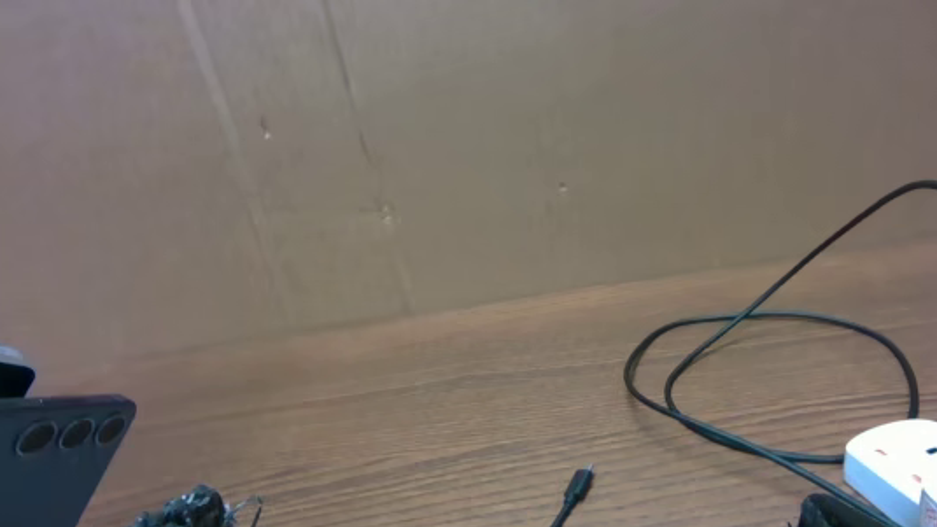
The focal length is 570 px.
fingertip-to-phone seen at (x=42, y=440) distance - 22.0 cm
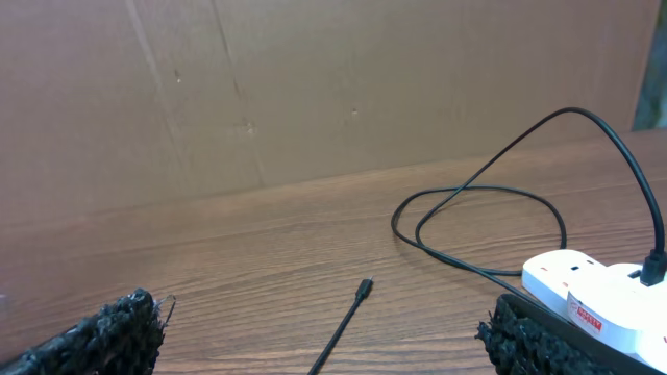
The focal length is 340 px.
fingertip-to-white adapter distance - 24.8 cm
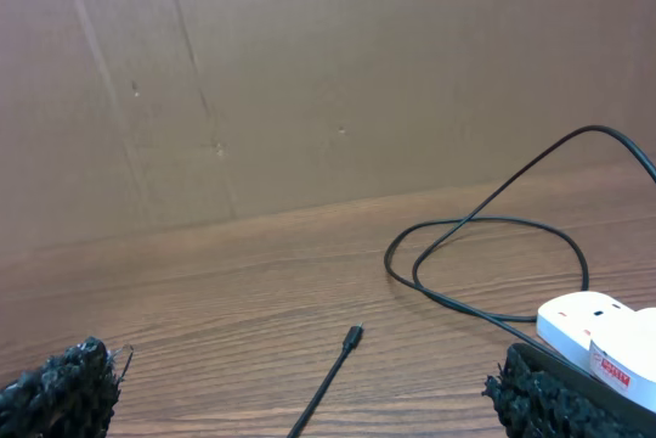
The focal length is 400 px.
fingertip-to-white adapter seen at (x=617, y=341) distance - 24.8 cm
